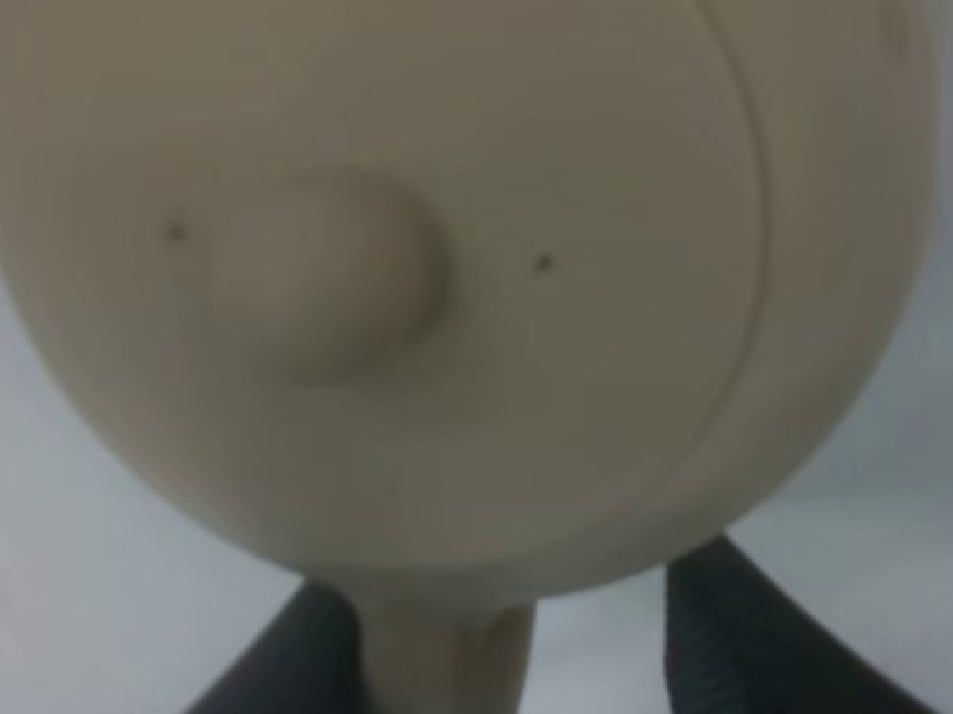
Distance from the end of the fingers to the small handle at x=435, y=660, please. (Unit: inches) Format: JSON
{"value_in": 1.1}
